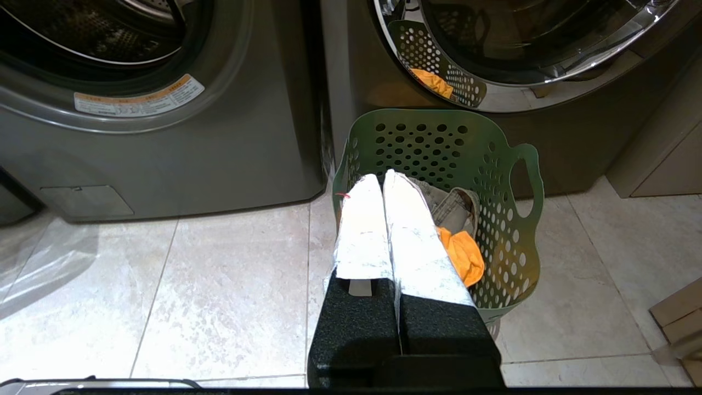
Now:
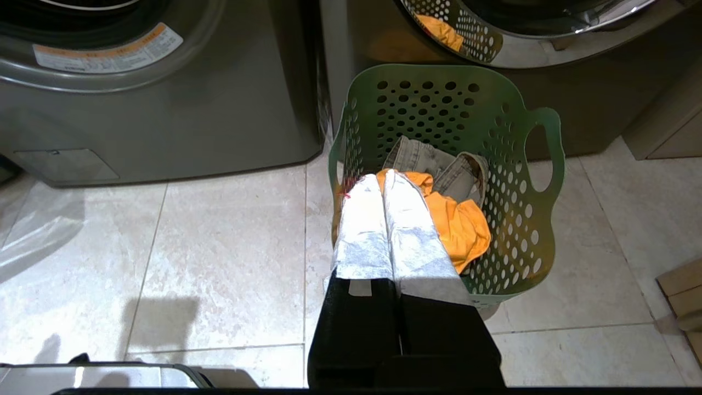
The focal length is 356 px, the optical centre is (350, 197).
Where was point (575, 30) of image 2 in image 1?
[545, 80]
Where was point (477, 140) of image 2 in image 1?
[468, 177]
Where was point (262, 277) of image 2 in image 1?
[266, 308]
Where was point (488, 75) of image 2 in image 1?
[475, 118]
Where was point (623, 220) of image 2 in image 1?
[612, 254]
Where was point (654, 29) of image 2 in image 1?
[617, 79]
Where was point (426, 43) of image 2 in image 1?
[420, 91]
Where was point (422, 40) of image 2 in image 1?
[415, 89]
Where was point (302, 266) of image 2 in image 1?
[304, 298]
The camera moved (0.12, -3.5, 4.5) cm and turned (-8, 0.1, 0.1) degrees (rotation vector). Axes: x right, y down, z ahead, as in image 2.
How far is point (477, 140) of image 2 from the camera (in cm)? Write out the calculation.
Same point in image 1: (468, 177)
Lens distortion: small
Without the rotation = (468, 177) rotated by (8, -0.1, -0.1) degrees = (469, 126)
Shift in y = 126 - 140 = -14 px
Pixels from centre = 126 - 197 = -71 px
Depth = (focal length * move down - pixels from centre * move ahead) / shift = (356 * (-3.5) - (-71) * 4.5) / (-14) = (-1246 - (-319.5)) / (-14) = -926.5 / (-14) = 66.2 cm
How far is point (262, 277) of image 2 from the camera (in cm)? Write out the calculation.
Same point in image 1: (266, 308)
Lens distortion: small
Without the rotation = (266, 308) rotated by (8, -0.1, -0.1) degrees = (268, 256)
Shift in y = 256 - 277 = -21 px
Pixels from centre = 256 - 197 = 59 px
Depth = (focal length * move down - pixels from centre * move ahead) / shift = (356 * (-3.5) - 59 * 4.5) / (-21) = (-1246 - 265.5) / (-21) = -1511.5 / (-21) = 72.0 cm
